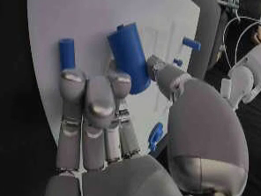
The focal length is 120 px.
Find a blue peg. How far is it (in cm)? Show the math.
Position in the image: (129, 57)
Endpoints: (115, 63), (143, 55)
Size in the image = sqrt((143 - 115)^2 + (63 - 55)^2) = 29 px
Physical size: about 3.2 cm
Distance = focal length * physical size / size in the image = 120 * 3.2 / 29 = 13.2 cm
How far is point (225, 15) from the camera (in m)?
1.092
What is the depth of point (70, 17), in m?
0.095
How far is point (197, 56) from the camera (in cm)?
43.5
